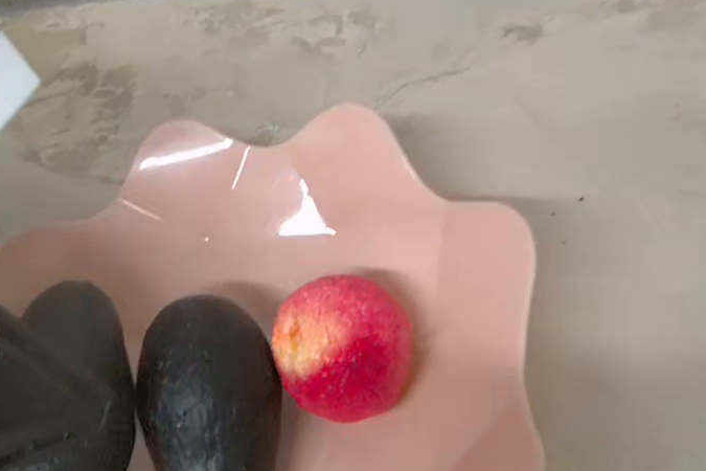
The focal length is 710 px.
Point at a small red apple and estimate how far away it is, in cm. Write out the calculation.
Location: (343, 337)
Edge pixels: (272, 349), (412, 349)
Size in pixels = 412 - 272 = 140 px
Physical size ≈ 5.8 cm
Distance = focal length · physical size / size in pixels = 710 · 5.8 / 140 = 29.4 cm
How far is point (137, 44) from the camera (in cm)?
55.1
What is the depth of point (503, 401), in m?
0.252
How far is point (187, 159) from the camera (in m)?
0.368
